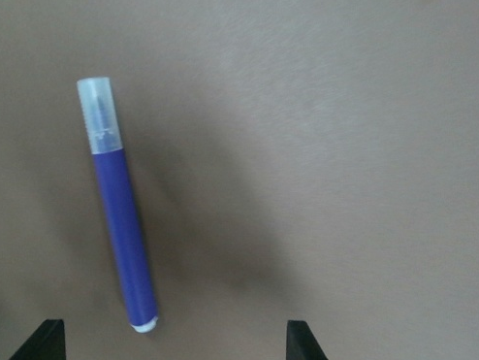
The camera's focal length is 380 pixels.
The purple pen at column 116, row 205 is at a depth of 7.5 inches.
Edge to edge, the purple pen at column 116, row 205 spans 0.6 inches.
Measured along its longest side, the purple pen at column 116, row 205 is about 5.4 inches.
